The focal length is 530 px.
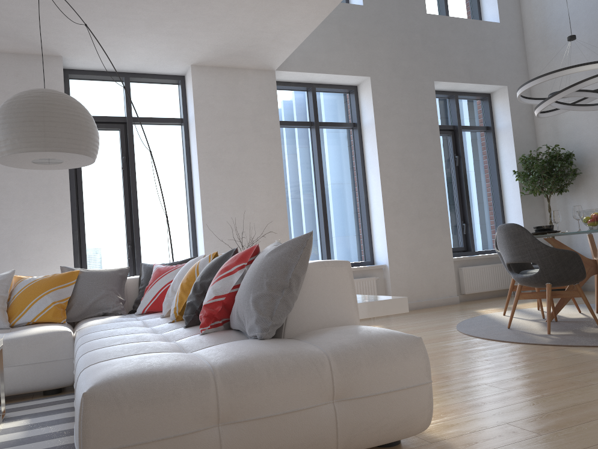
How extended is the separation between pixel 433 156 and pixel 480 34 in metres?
2.07

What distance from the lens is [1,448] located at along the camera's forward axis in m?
2.41

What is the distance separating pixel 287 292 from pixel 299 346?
0.30 m

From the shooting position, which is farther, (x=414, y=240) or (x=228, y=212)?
(x=414, y=240)

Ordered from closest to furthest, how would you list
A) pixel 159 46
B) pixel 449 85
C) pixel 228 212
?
pixel 159 46 → pixel 228 212 → pixel 449 85

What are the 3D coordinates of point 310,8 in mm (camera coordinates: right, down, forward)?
(101, -1956, 4816)

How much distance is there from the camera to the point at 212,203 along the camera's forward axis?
585cm

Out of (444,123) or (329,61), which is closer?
(329,61)

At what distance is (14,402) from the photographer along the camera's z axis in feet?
11.2

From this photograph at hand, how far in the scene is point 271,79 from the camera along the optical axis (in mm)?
6271

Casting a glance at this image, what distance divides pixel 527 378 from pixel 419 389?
3.89ft

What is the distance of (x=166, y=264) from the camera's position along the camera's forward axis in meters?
4.52

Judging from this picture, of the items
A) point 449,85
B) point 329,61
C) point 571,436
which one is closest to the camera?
point 571,436

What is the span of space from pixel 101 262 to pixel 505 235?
4097mm

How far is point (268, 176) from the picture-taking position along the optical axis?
6.14 meters

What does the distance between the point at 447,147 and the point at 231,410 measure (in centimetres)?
673

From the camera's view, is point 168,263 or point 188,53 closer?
point 168,263

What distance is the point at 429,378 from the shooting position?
6.62 ft

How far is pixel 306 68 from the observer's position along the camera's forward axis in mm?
6467

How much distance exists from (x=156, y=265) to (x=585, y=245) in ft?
18.9

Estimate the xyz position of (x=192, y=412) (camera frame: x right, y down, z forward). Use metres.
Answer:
(-0.33, 0.59, 1.67)

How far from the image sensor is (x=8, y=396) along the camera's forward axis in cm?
360

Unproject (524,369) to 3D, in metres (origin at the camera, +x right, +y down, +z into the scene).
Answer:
(1.30, 0.84, 3.07)
